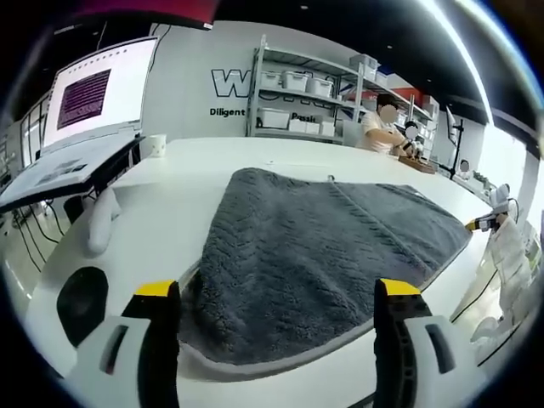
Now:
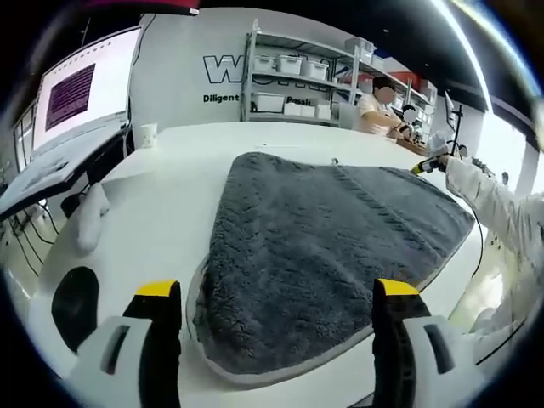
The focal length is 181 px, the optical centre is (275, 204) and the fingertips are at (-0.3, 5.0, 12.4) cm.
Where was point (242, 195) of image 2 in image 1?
[237, 207]
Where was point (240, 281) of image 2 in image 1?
[227, 282]
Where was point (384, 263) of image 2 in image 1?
[369, 275]
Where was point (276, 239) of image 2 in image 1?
[266, 248]
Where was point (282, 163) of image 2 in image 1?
[278, 179]
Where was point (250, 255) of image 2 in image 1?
[239, 260]
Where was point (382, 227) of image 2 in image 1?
[371, 241]
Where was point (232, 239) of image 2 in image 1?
[224, 245]
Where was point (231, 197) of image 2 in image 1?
[226, 209]
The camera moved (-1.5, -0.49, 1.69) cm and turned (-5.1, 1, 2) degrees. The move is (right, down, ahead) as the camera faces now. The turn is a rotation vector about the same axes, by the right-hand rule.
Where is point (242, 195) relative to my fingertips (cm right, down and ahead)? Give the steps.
Same point in image 1: (237, 207)
Lens distortion: small
Without the rotation = (237, 207) rotated by (5.1, -1, -2) degrees = (233, 192)
Shift in x = 233 - 242 = -9 px, too small to triangulate
Depth by eye ≈ 23.8 cm
Right of the camera = (x - centre x) * depth / focal length = (242 - 275) * 23.8 / 181 = -4.3 cm
Down from the camera = (y - centre y) * depth / focal length = (195 - 204) * 23.8 / 181 = -1.2 cm
Offset = (right, down, depth) - fingertips = (-4.3, -1.2, 23.8) - (-0.3, 5.0, 12.4) = (-4.0, -6.2, 11.4) cm
Between the fingers? no
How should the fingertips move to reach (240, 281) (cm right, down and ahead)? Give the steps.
Same point in image 1: (227, 282)
Lens distortion: too large to triangulate
Depth by eye ≈ 14.1 cm
Right of the camera ≈ -3.0 cm
Down from the camera ≈ 6.5 cm
Offset = (right, down, depth) - fingertips = (-3.0, 6.5, 14.1) - (-0.3, 5.0, 12.4) = (-2.7, 1.5, 1.7) cm
Between the fingers? no
